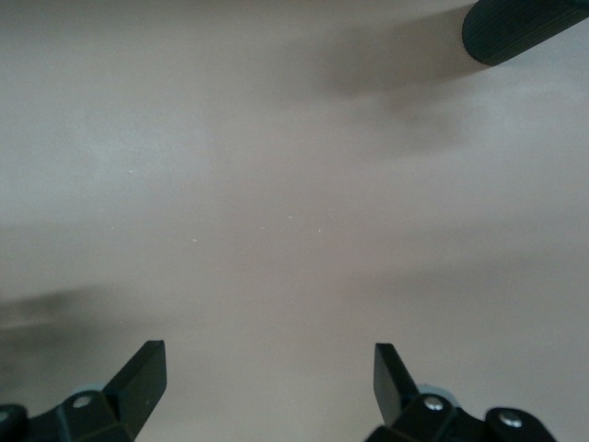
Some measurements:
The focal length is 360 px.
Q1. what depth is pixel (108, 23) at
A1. Its depth is about 519 millimeters.

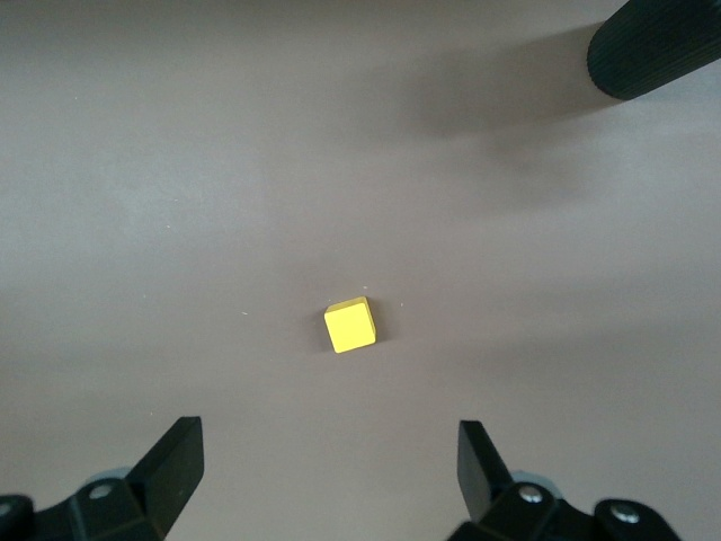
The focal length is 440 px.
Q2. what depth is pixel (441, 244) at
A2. Its depth is about 534 millimeters.

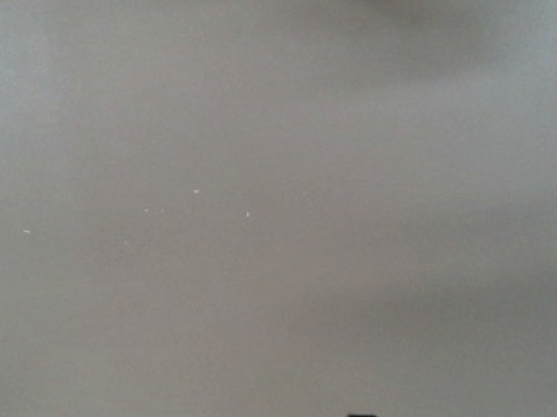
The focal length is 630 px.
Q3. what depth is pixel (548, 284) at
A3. Its depth is about 606 millimeters.

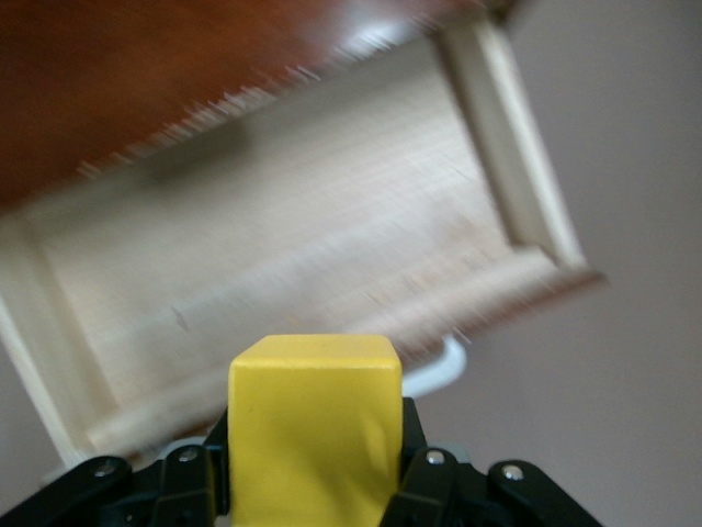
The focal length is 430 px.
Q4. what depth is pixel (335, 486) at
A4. Its depth is about 117 millimeters.

